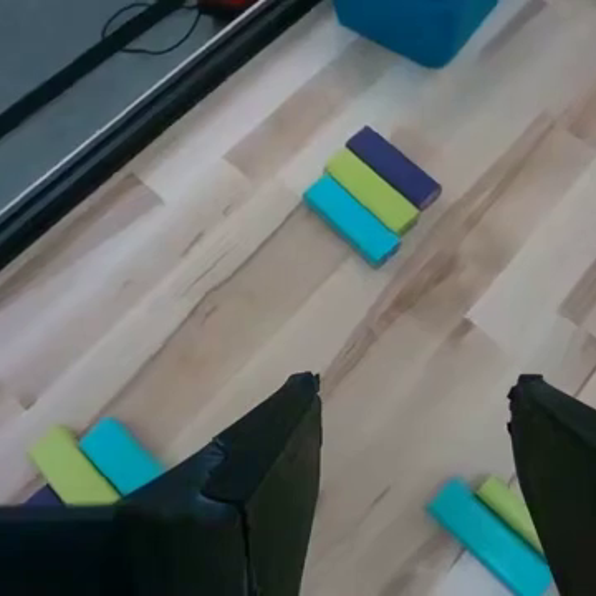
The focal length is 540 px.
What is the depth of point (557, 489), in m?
0.083
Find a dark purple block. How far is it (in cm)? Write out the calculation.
Pixel: (394, 168)
Edge pixels: (356, 134), (433, 200)
Span in pixels = √((433 - 356)² + (200 - 134)²) = 101 px
Real span ≈ 7.7 cm
Distance from the camera = focal length × real span / span in pixels = 540 × 7.7 / 101 = 41.2 cm
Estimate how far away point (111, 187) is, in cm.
40.4
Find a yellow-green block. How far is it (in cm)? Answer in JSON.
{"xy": [358, 179], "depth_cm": 38.5}
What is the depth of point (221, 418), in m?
0.341
